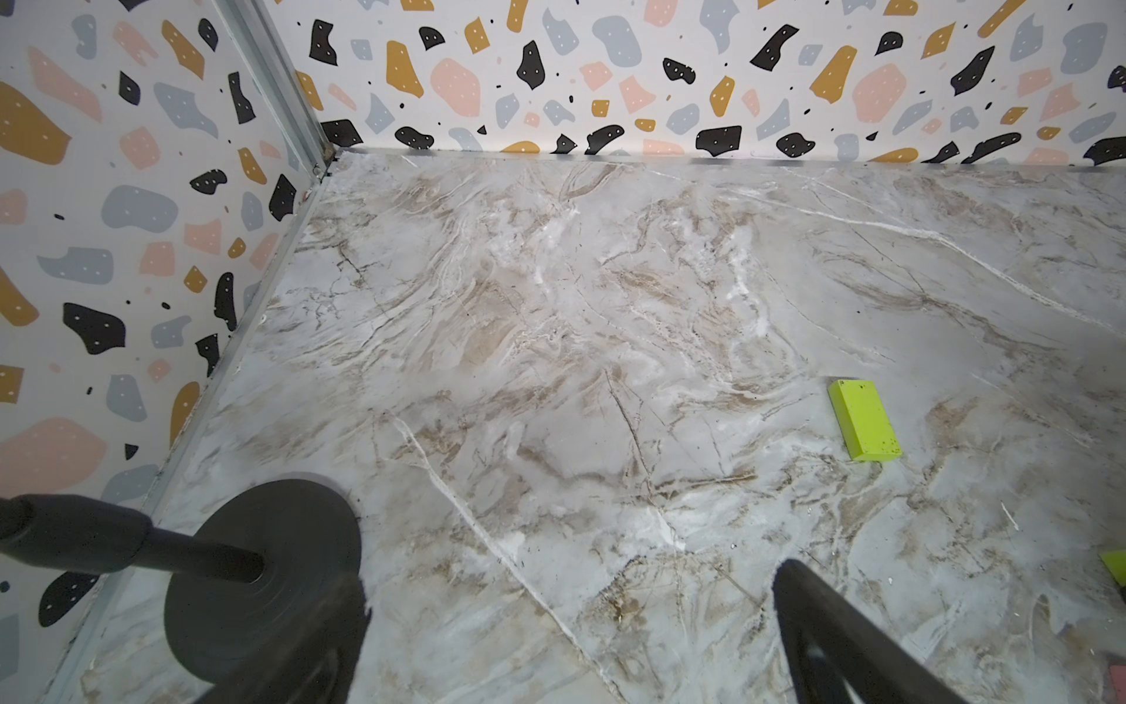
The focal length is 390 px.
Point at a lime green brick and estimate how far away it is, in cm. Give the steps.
Pixel: (862, 416)
Endpoints: (841, 428), (885, 412)
Size in pixels = sqrt((885 - 841)**2 + (428 - 412)**2) = 47 px
Real size ~ 3.7 cm
Distance from the camera = focal length * real size / size in pixels = 390 * 3.7 / 47 = 30.7 cm
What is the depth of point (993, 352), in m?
0.351
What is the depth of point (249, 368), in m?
0.335
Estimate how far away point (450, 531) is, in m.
0.275
